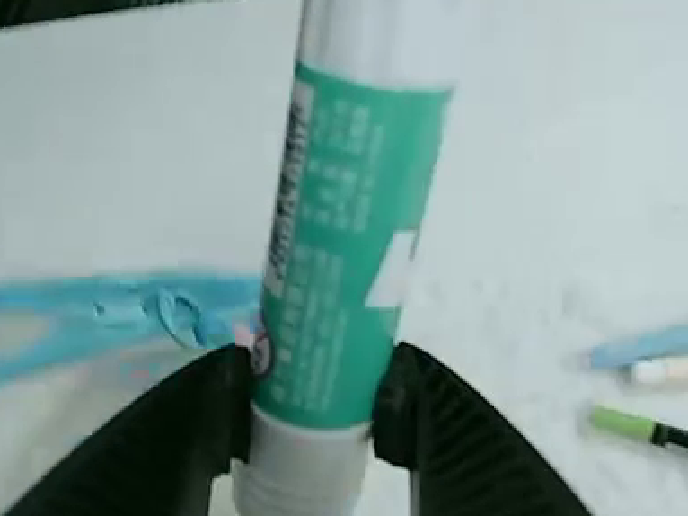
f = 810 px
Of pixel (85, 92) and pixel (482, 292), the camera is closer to pixel (482, 292).
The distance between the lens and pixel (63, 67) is 0.591 m.
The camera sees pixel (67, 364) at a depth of 0.470 m.
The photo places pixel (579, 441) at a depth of 0.363 m.
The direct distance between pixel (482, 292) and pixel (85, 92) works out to 0.328 m.
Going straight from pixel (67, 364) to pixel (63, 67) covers 0.238 m.
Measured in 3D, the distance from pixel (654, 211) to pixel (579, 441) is 0.122 m.
